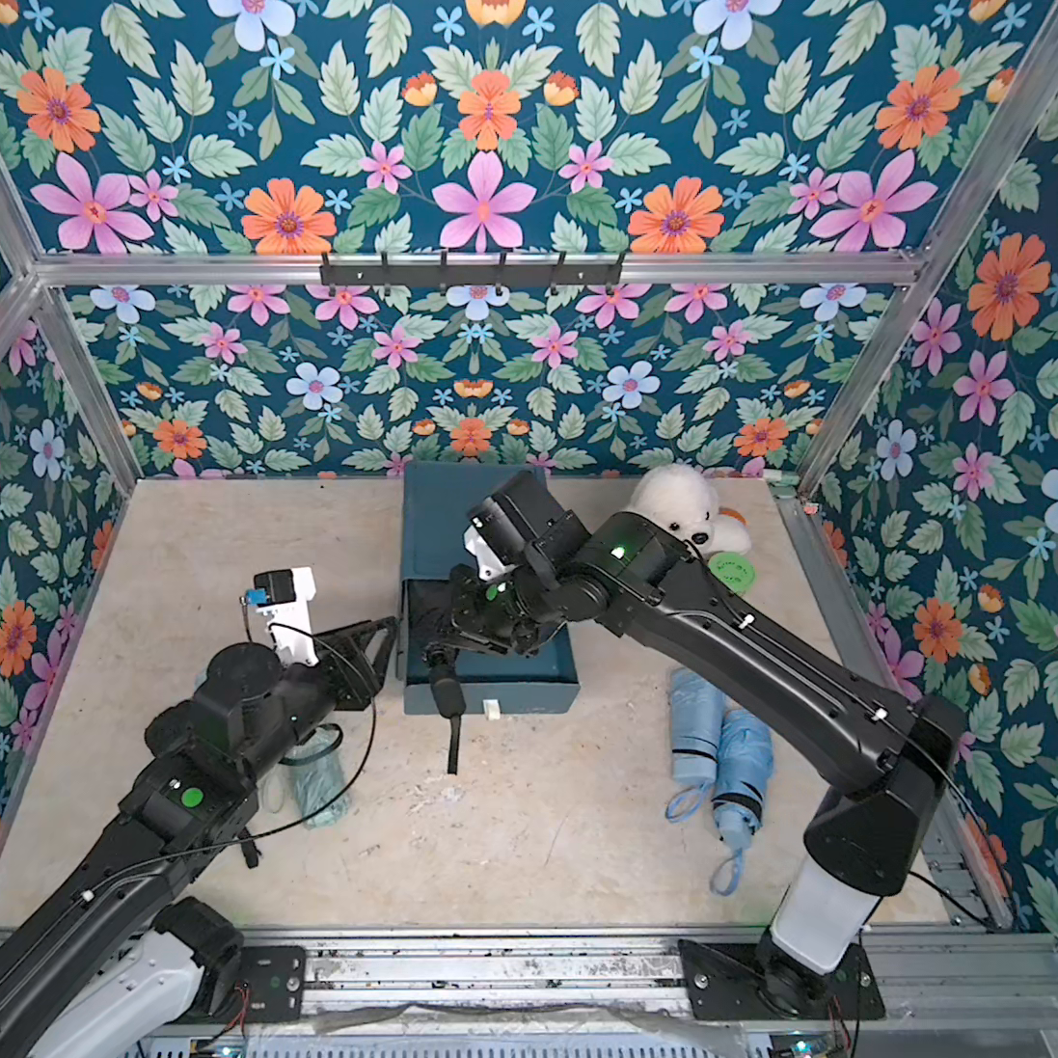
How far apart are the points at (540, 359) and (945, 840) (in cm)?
82.9
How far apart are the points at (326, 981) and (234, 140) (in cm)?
95.9
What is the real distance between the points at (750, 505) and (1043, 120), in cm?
59.4
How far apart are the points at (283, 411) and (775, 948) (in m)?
0.96
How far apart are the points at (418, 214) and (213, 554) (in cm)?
59.1
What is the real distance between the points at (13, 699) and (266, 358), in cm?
59.5
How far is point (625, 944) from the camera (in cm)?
78.2
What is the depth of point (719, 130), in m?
0.83
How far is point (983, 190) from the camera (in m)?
0.86
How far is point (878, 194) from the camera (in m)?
0.89
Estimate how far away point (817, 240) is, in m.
0.93
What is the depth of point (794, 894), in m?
0.59
